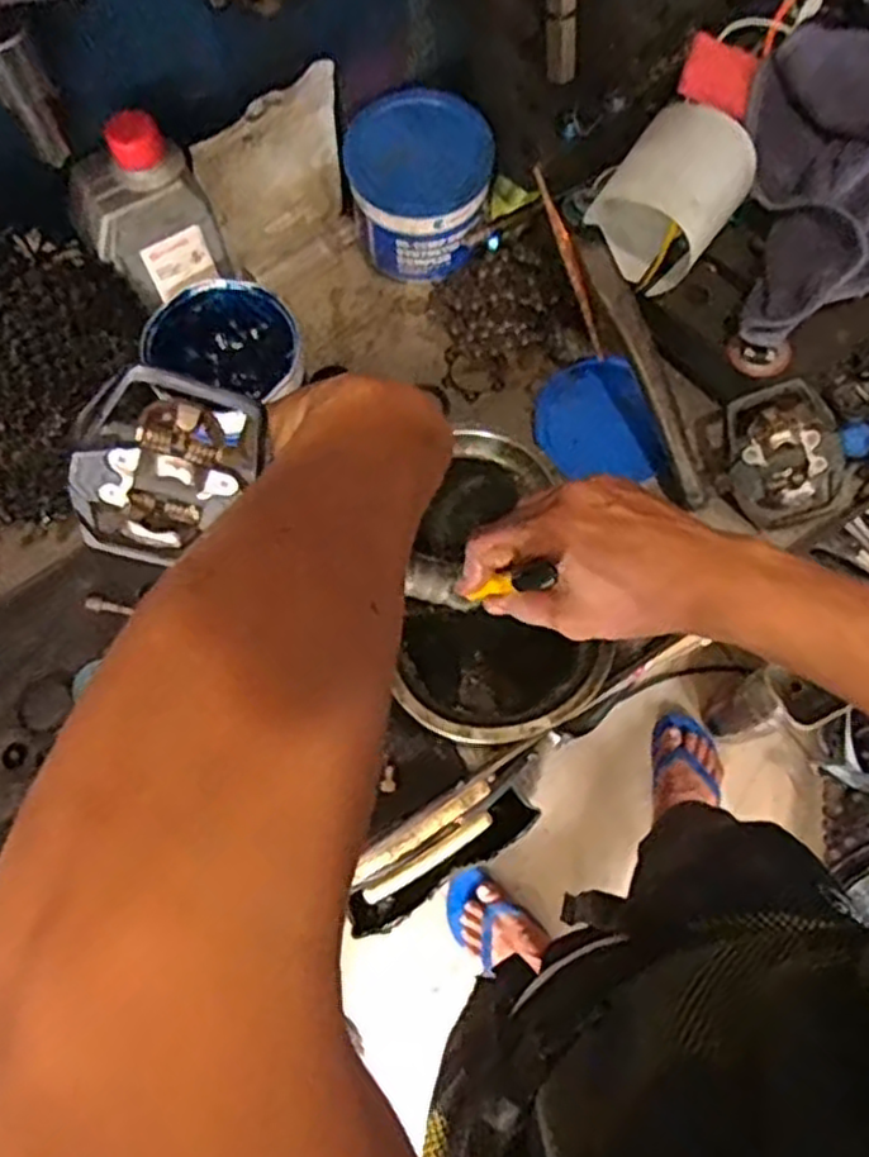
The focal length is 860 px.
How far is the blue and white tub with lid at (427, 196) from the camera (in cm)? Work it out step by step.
Opposite edges: (417, 88), (417, 283)
Actual span ≈ 14.5 cm
Span in the image = 283 − 88 = 195 px
Distance = focal length × actual span ÷ span in the image = 860 × 14.5 ÷ 195 = 63.9 cm
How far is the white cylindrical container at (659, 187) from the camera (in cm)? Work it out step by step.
Opposite edges: (733, 118), (617, 270)
Actual span ≈ 13.2 cm
Span in the image = √((733 − 617)² + (270 − 118)²) = 191 px
Distance = focal length × actual span ÷ span in the image = 860 × 13.2 ÷ 191 = 59.4 cm
